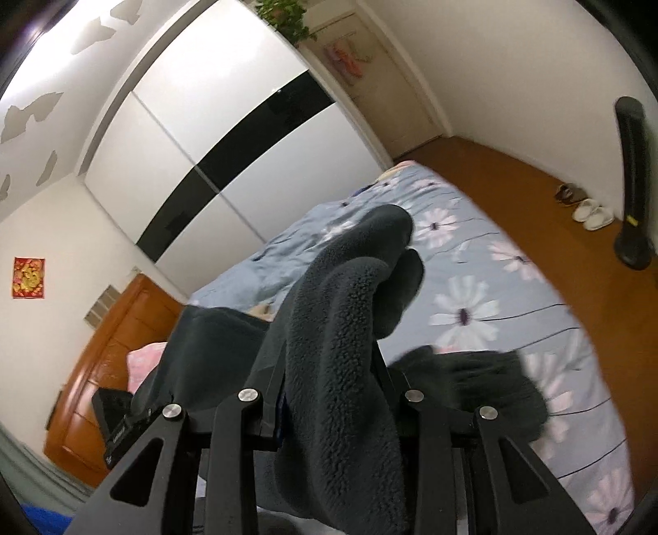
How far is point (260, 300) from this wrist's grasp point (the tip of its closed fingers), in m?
1.035

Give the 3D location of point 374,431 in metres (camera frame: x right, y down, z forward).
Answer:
(0.014, 0.045, 0.065)

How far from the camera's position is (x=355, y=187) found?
1718 millimetres

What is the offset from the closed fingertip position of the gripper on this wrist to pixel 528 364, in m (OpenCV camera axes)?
(0.344, 0.106, 0.184)

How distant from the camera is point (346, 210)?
1.148m

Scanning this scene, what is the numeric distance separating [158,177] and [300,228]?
1.409 m

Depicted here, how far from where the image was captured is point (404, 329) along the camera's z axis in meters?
0.576

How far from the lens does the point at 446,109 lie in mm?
2281

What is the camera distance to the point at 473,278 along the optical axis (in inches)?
20.53

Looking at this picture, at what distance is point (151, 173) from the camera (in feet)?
5.059

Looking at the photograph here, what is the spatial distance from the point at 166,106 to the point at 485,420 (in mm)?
2173

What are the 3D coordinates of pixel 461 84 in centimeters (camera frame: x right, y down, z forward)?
(123.9, -182.5, 155.6)

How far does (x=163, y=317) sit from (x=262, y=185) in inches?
52.90

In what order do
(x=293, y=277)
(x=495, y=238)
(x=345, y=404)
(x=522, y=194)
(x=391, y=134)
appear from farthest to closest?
(x=391, y=134) > (x=522, y=194) > (x=293, y=277) > (x=495, y=238) > (x=345, y=404)

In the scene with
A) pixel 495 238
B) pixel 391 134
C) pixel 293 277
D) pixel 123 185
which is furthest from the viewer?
pixel 391 134

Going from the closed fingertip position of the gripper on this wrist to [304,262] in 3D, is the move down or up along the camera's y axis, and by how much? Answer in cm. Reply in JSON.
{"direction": "up", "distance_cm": 11.6}

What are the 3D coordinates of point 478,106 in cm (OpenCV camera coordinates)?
(137.9, -159.5, 158.4)

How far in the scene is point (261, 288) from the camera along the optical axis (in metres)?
1.109

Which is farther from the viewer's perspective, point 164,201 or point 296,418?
point 164,201

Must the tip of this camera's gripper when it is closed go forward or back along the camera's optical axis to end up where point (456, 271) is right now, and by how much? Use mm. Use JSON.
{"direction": "forward", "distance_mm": 442}

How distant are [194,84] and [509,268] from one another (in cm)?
203.7

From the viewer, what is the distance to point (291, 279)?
3.493ft

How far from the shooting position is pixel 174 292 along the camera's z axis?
220.8 centimetres

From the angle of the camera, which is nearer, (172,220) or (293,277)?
(293,277)

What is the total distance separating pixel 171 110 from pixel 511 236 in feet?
7.927

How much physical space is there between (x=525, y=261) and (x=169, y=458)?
656mm
